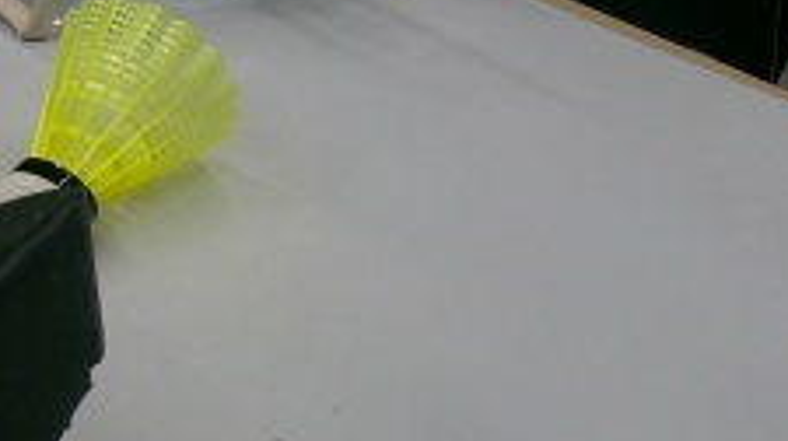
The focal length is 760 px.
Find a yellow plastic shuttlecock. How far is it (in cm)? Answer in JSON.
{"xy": [141, 92], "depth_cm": 22.6}
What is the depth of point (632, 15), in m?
1.91
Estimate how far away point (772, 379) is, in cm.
23.2
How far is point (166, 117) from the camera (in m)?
0.23
